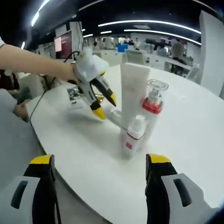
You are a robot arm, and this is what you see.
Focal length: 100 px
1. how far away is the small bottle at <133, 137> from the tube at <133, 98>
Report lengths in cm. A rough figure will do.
8 cm
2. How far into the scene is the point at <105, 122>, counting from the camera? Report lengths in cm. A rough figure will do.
32 cm
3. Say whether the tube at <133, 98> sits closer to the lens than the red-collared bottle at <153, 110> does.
no
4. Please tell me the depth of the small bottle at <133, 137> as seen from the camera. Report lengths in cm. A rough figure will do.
17 cm
